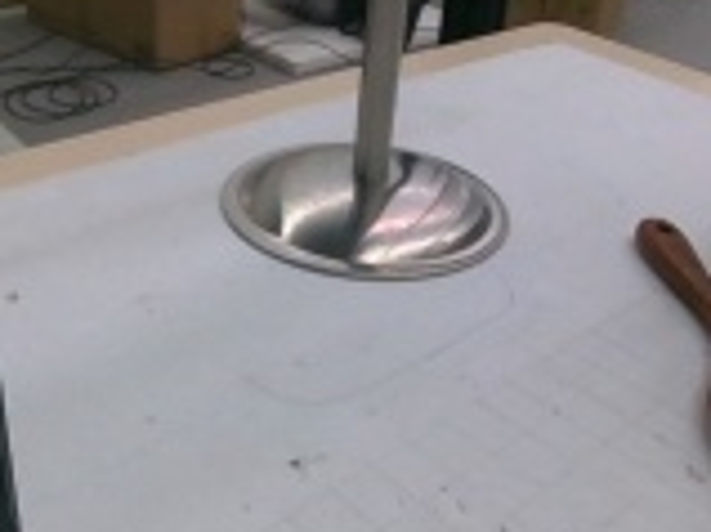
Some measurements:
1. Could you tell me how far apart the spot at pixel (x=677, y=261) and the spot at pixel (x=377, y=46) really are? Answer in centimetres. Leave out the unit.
17.7
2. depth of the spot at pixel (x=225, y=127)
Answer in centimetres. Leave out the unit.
59.4
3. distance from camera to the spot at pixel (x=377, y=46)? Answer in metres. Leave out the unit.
0.465
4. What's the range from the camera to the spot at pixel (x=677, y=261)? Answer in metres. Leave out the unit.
0.468
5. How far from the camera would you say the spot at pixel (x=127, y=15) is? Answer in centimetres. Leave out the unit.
238.0
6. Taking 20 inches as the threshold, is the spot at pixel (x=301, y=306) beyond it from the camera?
no
